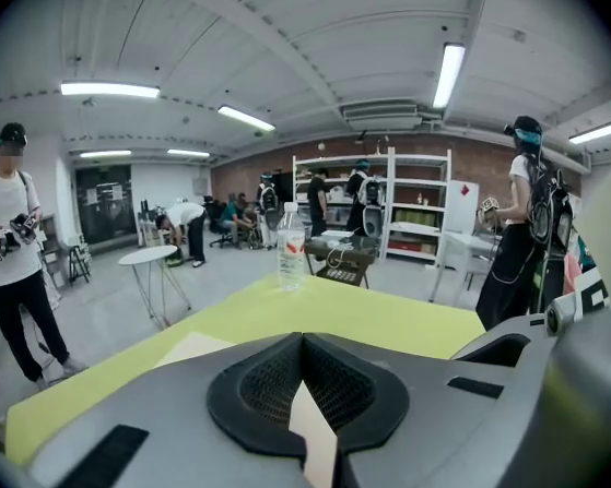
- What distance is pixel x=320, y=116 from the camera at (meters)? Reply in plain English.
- Pixel x=320, y=116 is at a depth of 3.006 meters.
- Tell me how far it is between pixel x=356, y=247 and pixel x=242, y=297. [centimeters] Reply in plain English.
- Between pixel x=356, y=247 and pixel x=242, y=297, the distance is 106.6 centimeters.
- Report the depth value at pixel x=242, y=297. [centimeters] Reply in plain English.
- The z-distance from the camera to pixel x=242, y=297 is 39.3 centimeters.
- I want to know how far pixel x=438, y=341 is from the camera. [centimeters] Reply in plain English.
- The range from the camera to pixel x=438, y=341 is 24.4 centimeters.
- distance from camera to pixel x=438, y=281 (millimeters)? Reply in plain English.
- Pixel x=438, y=281 appears at a camera distance of 1540 millimeters.
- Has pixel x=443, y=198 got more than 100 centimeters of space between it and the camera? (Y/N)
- Y
